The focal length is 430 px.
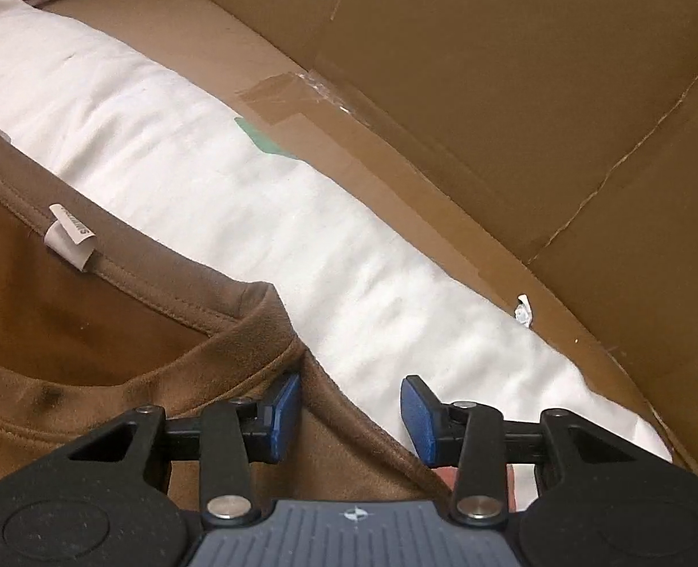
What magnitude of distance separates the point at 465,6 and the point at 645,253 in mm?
158

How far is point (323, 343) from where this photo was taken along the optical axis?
0.163 metres

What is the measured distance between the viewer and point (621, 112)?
156 mm

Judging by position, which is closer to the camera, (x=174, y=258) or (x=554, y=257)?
(x=174, y=258)

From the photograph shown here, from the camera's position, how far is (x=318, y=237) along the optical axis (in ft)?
0.613

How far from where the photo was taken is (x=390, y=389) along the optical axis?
6.36 inches

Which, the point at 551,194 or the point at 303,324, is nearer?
the point at 303,324

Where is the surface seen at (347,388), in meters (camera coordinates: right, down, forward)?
(-0.001, 0.039, 0.157)

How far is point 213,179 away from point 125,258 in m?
0.057

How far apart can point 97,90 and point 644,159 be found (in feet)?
0.930

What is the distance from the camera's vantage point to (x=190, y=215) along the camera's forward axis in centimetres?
17.3

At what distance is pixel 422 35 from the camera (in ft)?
0.689

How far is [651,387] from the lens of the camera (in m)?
0.214

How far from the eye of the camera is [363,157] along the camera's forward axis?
0.249m

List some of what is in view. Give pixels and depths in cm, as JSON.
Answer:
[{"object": "brown t-shirt", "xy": [48, 341], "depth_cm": 11.9}, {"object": "big cardboard box", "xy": [506, 84], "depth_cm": 19.2}]

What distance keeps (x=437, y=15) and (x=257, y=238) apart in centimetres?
15.5

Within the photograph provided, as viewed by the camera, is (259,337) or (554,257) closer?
(259,337)

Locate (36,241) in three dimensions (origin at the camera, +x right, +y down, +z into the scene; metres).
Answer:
(-0.130, -0.017, 0.143)
